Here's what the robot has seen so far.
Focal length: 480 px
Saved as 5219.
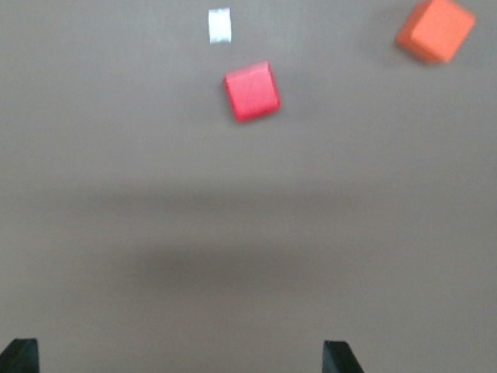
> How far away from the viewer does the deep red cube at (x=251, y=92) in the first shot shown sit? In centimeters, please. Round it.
50
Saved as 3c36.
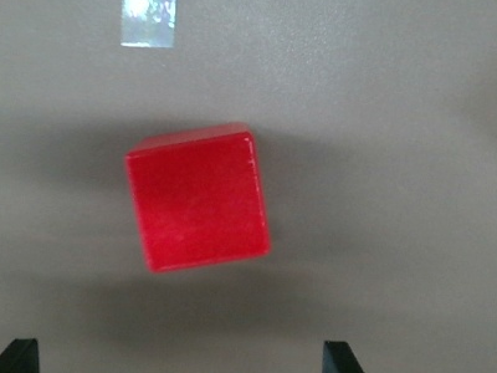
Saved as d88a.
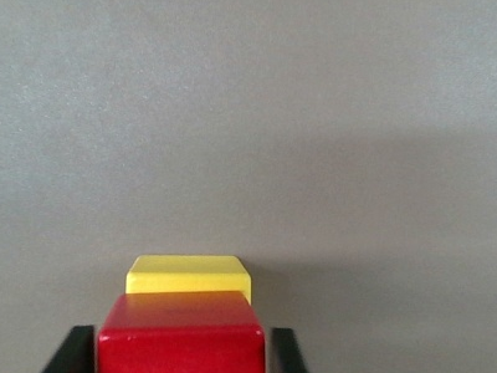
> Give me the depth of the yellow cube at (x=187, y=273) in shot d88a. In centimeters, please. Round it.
20
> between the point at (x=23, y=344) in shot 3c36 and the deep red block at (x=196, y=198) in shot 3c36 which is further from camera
deep red block at (x=196, y=198) in shot 3c36
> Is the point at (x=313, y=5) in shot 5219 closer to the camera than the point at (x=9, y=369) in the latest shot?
No
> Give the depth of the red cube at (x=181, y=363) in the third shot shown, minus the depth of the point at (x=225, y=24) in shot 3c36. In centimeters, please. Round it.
-7
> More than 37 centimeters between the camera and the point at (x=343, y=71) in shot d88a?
No
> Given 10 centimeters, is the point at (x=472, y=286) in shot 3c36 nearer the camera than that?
No
